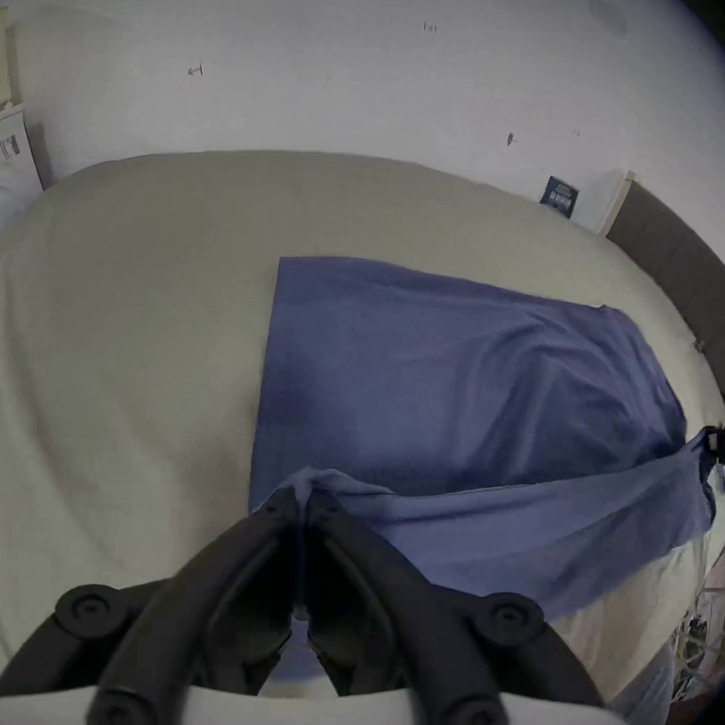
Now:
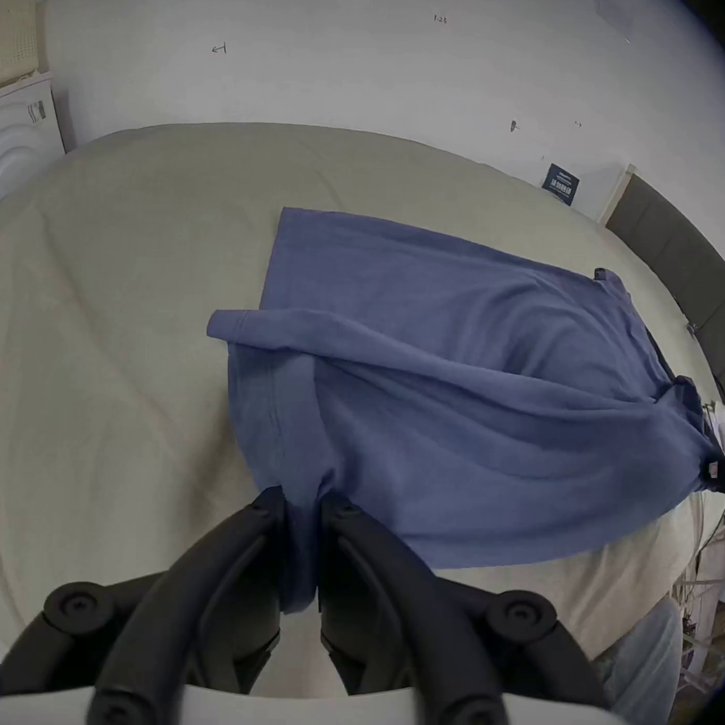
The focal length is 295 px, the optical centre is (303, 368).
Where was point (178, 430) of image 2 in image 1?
hidden
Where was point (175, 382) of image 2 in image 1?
[151, 558]
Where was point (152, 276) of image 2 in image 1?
[111, 407]
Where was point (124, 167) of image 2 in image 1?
[90, 221]
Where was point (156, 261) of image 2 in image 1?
[114, 381]
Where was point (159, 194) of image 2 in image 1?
[120, 267]
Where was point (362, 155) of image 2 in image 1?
[352, 190]
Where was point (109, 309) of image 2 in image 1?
[70, 450]
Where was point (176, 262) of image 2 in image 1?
[136, 385]
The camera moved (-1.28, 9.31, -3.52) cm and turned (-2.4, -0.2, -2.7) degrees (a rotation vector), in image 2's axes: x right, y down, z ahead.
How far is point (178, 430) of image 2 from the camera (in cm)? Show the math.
Match in image 1: hidden, so can't triangulate
Depth by eye ≈ 16.0 cm
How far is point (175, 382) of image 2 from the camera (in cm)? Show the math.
Match in image 1: (151, 558)
Lens distortion: too large to triangulate
Depth by eye ≈ 17.5 cm
